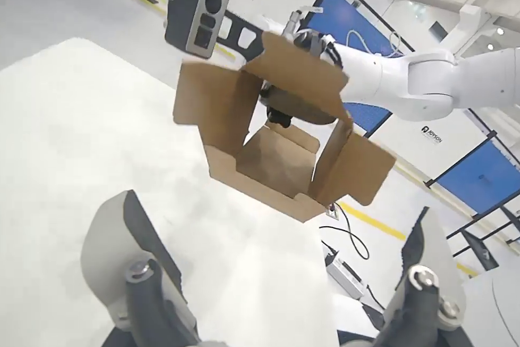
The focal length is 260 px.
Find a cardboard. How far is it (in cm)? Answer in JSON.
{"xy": [217, 93], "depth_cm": 14.8}
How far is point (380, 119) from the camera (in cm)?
334.9
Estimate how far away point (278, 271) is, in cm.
42.0
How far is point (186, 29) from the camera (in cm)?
20.9
